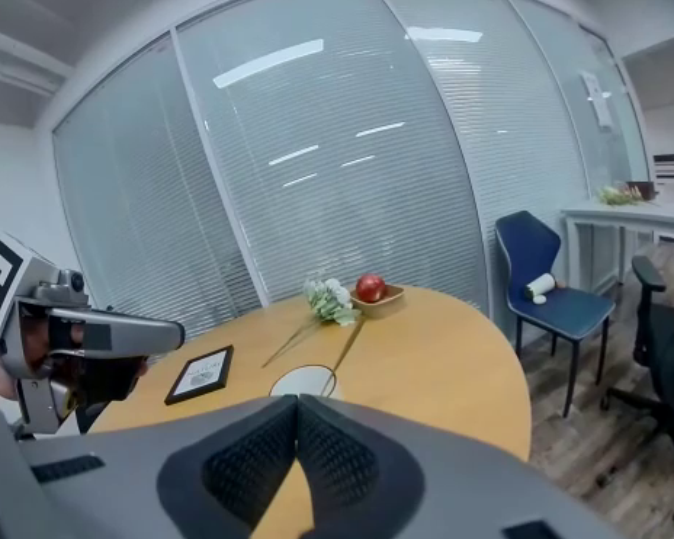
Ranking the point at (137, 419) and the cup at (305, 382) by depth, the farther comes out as the point at (137, 419).
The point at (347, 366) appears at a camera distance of 38.4 cm.
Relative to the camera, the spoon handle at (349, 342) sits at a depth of 47.1 cm.
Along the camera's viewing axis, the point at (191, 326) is 95.6 cm out.
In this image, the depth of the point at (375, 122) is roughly 88.2 cm.
